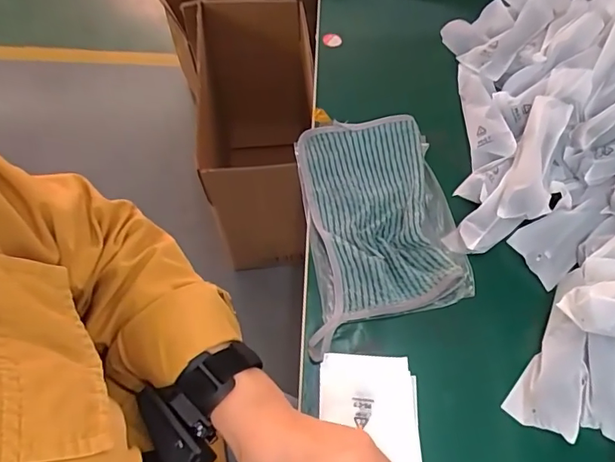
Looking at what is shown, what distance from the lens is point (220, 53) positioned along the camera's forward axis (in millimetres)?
1498

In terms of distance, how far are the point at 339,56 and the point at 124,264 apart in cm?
44.1

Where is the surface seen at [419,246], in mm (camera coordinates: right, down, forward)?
(110, 15, 452)

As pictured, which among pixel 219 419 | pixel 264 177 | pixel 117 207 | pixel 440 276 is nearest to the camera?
pixel 219 419

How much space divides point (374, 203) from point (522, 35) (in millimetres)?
291

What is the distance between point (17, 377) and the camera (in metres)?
0.226

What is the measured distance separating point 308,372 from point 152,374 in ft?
0.397

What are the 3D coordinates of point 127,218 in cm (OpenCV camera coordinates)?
(-13.1, -0.9, 37.8)

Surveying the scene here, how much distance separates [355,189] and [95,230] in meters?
0.244

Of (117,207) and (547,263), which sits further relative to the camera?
(547,263)

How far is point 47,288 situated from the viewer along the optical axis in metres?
0.274

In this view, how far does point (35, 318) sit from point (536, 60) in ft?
1.771

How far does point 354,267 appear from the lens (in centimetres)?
44.3

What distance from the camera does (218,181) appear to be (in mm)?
971

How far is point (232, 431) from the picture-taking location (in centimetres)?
32.4

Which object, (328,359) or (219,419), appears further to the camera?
(328,359)

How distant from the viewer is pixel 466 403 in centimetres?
39.5

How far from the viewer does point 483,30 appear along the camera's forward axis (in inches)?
23.52

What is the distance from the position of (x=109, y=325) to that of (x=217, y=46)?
4.158 ft

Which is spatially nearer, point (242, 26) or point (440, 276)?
point (440, 276)

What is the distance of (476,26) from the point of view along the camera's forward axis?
1.975ft

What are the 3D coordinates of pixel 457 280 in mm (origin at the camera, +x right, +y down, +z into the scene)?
(140, 46, 425)

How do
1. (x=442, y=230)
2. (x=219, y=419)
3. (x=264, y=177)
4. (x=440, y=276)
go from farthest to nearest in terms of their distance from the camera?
(x=264, y=177) > (x=442, y=230) > (x=440, y=276) > (x=219, y=419)
